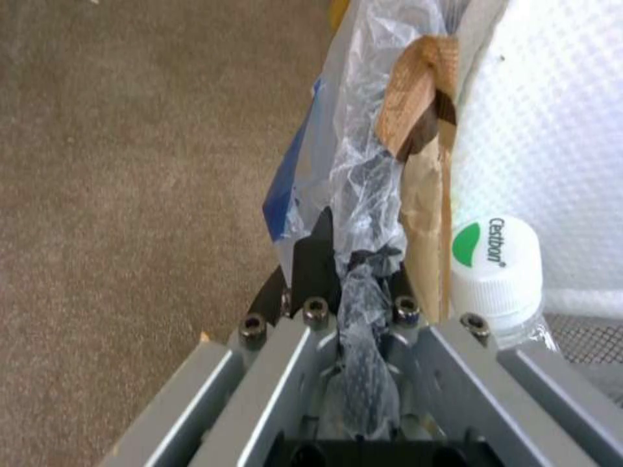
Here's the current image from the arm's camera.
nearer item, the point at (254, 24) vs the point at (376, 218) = the point at (376, 218)
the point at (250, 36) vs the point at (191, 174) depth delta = 17.3 centimeters
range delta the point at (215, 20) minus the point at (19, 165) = 23.7 centimeters
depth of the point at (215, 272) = 41.1 centimeters
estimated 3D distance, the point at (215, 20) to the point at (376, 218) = 59.8 centimeters
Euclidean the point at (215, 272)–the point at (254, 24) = 42.7 centimeters
